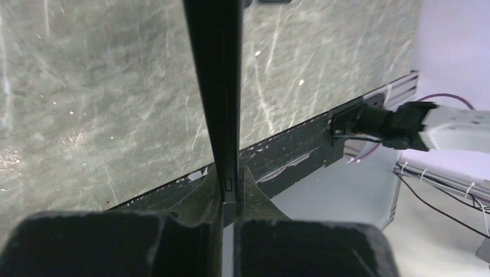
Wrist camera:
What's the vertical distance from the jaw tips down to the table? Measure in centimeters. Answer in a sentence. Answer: The drop is 17.4cm.
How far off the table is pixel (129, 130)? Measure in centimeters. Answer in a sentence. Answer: Its height is 0.0cm.
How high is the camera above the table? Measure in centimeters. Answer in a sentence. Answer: It's 28.5cm up.
